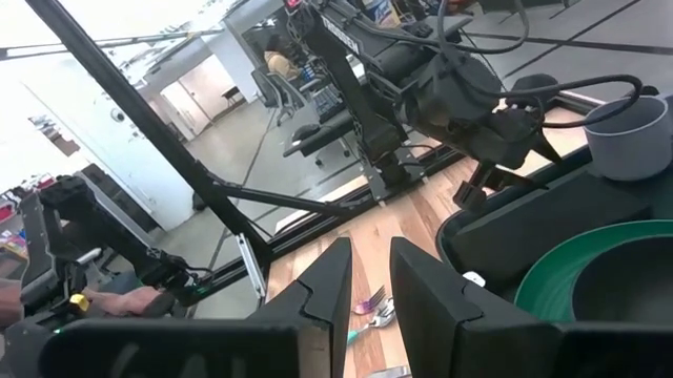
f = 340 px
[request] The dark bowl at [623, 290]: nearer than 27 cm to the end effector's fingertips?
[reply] no
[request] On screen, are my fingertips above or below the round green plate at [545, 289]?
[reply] above
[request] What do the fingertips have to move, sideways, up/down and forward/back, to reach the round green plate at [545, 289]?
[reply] right by 22.8 cm, down by 18.6 cm, forward by 23.0 cm
